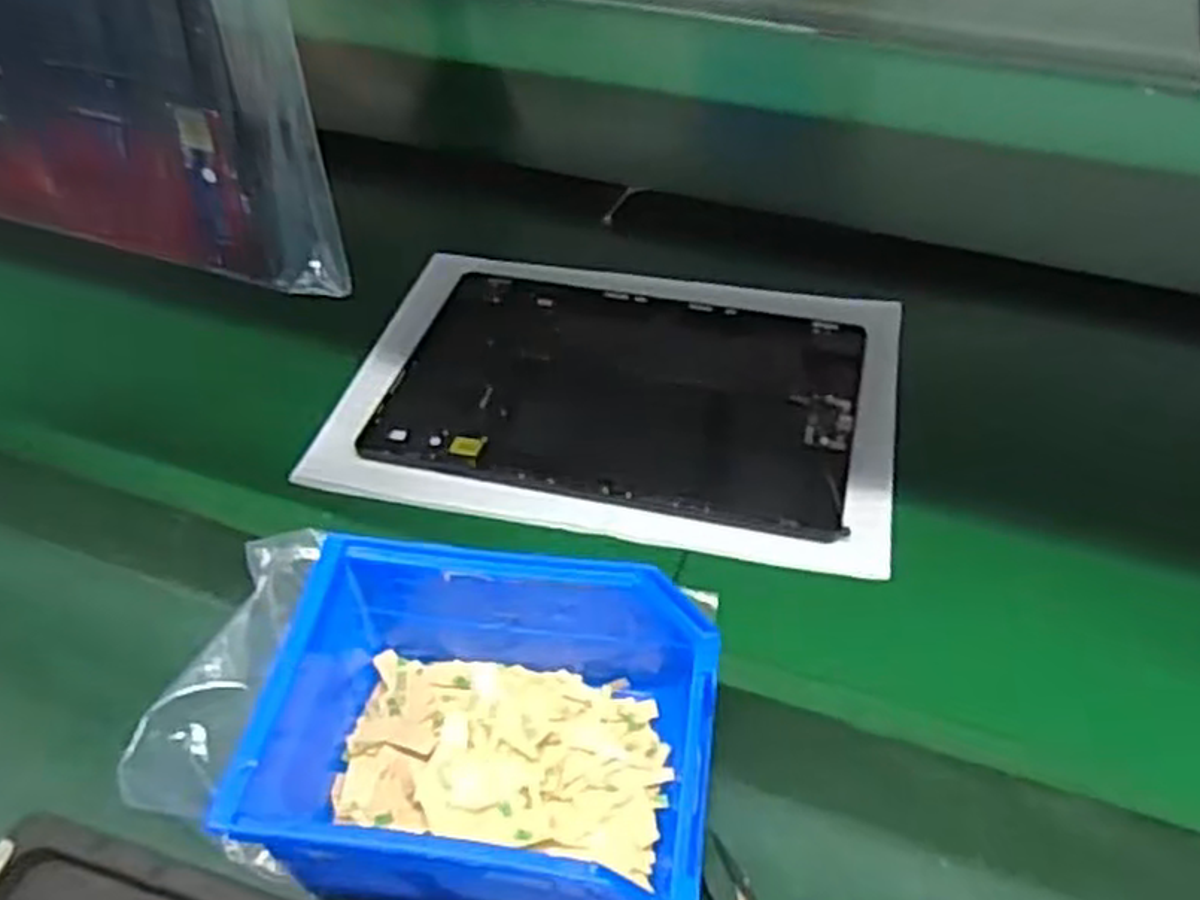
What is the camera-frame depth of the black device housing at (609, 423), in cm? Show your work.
Opposite edges: (386, 391), (852, 458)
Real span parallel to the image plane: about 24.6 cm
Span in the image = sqrt((852 - 386)^2 + (458 - 391)^2) = 471 px
Focal length: about 1040 px
Distance from the camera = focal length * real span / span in the image = 1040 * 24.6 / 471 = 54.3 cm
